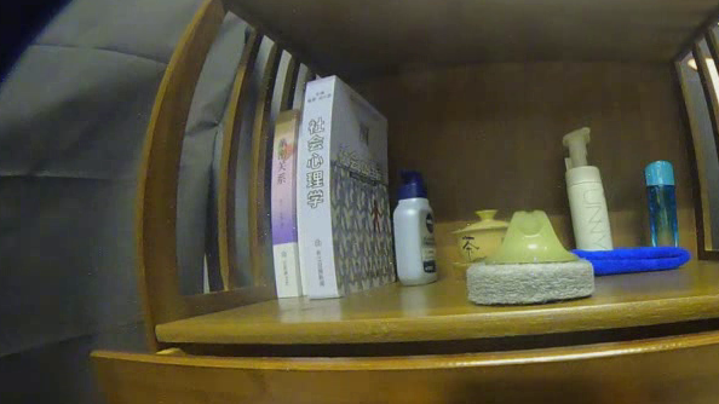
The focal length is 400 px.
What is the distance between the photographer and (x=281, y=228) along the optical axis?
1.420 feet

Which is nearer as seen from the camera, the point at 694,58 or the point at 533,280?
the point at 533,280

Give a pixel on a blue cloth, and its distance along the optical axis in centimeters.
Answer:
[637,259], 29.6 centimeters

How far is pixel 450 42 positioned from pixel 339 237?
348 millimetres

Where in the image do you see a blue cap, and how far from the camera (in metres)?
[413,186], 0.426 metres

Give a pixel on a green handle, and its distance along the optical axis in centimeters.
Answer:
[529,240], 20.5 centimeters

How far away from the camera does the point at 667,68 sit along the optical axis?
0.455 m

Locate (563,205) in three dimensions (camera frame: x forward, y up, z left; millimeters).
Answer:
(476, 3, -265)

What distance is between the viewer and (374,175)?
1.565ft

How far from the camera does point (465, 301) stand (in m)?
0.226

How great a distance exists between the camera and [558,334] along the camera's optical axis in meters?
0.155

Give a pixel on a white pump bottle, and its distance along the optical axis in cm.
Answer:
[587,196], 39.3 cm

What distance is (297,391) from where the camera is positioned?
0.492 ft

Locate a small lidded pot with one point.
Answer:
(481, 237)

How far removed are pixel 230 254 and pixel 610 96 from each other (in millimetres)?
539

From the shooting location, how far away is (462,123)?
0.553 m

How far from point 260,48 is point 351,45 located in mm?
135

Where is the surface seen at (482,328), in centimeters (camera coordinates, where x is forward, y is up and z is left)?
(17.1, -6.8, -5.7)

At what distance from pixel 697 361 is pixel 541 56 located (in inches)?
21.68

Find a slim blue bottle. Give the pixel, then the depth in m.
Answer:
[659, 203], 0.353 m

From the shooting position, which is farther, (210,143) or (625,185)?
(210,143)

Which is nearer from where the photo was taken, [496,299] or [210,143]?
[496,299]

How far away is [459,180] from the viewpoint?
0.536 metres
